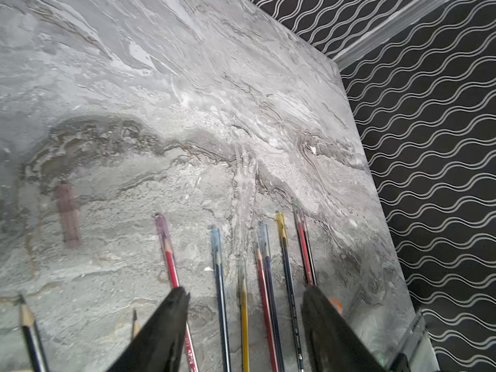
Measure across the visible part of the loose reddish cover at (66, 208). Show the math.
True size ≈ 4.9 cm
Opposite edges: (61, 182), (74, 247)
Apparent size = √((74 - 61)² + (247 - 182)²) = 66 px
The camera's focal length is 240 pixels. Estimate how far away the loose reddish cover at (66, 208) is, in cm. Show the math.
Distance = focal length × true size / apparent size = 240 × 4.9 / 66 = 17.8 cm
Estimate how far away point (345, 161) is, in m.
0.577
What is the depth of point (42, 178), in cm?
18.1
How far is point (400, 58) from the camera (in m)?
0.678
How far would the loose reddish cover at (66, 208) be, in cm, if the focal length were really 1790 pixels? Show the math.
Distance = focal length × true size / apparent size = 1790 × 4.9 / 66 = 132.9 cm
